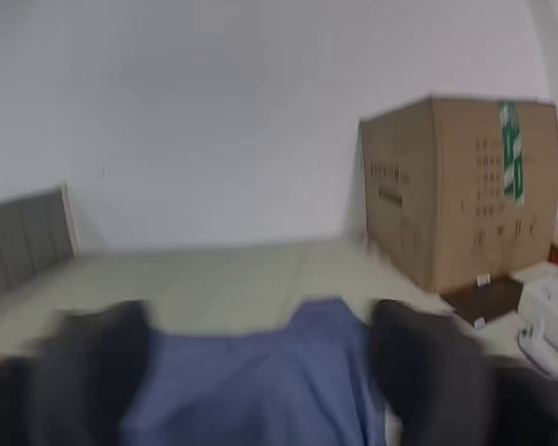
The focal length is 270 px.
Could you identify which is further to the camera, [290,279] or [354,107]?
[354,107]

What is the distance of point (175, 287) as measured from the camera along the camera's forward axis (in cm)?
83.4

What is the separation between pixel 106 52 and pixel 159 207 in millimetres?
864

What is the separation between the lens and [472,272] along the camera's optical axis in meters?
0.63

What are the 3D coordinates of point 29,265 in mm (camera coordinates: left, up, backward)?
(1087, -234, -855)

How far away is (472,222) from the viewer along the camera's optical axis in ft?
1.96

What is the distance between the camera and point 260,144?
3.732ft

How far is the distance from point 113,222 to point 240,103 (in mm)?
865

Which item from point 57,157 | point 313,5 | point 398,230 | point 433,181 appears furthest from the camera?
point 57,157

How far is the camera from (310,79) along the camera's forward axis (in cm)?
106.5

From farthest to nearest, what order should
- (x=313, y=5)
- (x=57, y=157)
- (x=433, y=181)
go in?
(x=57, y=157) → (x=313, y=5) → (x=433, y=181)

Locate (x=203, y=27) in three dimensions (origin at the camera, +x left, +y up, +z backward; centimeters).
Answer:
(33.4, 88.7, -98.9)

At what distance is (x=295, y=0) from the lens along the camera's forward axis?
95.9cm

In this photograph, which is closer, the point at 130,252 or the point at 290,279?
the point at 290,279

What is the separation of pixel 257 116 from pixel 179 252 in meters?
0.70

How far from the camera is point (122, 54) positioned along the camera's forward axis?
1004 millimetres

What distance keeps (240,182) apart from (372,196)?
57.0cm

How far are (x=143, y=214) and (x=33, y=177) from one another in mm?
811

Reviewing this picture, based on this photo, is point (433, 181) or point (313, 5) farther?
point (313, 5)

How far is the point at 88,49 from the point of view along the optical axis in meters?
0.98

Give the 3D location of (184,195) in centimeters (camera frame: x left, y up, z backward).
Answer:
(43.1, 12.1, -118.7)

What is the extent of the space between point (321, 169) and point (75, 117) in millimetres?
1292

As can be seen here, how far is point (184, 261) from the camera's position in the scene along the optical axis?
3.489 ft
